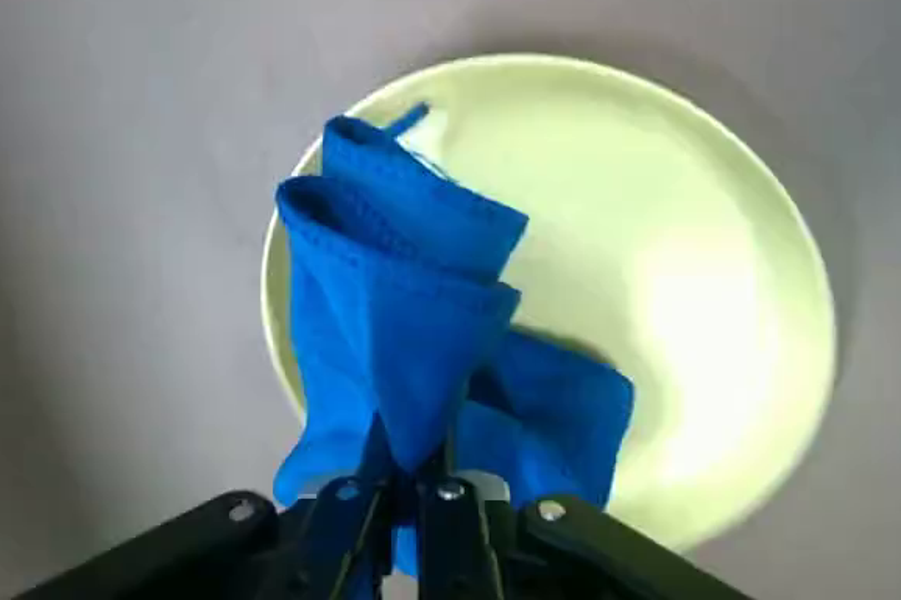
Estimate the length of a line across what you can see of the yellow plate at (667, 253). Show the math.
True size: about 8.7 cm
Edge pixels: (528, 325), (766, 168)
Apparent size = sqrt((766 - 528)^2 + (325 - 168)^2) = 285 px
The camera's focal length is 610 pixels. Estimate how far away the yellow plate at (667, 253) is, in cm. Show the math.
Depth = focal length * true size / apparent size = 610 * 8.7 / 285 = 18.6 cm
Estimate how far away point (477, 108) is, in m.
0.182
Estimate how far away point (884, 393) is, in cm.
18.7
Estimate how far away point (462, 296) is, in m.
0.131
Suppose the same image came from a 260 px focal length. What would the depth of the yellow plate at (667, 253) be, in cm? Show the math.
Depth = focal length * true size / apparent size = 260 * 8.7 / 285 = 7.9 cm
